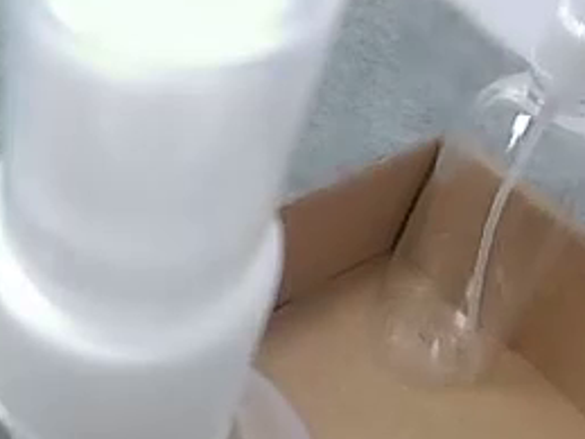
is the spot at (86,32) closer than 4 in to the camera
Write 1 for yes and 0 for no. 1
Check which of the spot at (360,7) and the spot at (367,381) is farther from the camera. The spot at (360,7).
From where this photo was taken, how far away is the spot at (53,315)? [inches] 3.0 in.
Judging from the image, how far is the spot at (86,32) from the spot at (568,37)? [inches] 8.9 in.
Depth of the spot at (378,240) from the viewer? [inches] 14.2 in.
